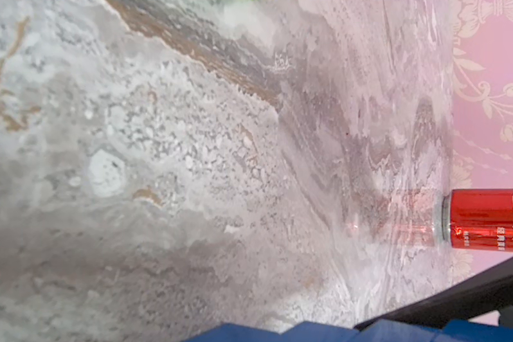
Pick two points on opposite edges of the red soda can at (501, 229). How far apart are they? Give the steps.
True size: about 6.3 cm
Edge pixels: (500, 251), (504, 189)
Size in pixels = sqrt((504 - 500)^2 + (251 - 189)^2) = 62 px
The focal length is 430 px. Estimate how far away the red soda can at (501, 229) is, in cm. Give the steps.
Depth = focal length * true size / size in pixels = 430 * 6.3 / 62 = 43.7 cm
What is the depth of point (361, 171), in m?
0.257
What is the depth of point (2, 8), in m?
0.080
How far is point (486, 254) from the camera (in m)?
0.607
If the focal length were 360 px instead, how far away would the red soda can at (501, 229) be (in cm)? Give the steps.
Depth = focal length * true size / size in pixels = 360 * 6.3 / 62 = 36.6 cm
